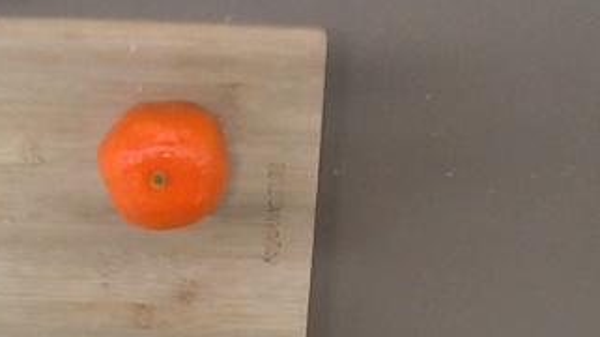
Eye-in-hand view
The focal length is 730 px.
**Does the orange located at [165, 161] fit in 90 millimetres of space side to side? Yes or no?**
Yes.

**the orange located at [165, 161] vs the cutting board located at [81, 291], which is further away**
The cutting board.

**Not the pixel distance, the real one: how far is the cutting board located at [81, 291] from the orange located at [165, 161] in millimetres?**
About 137 millimetres.

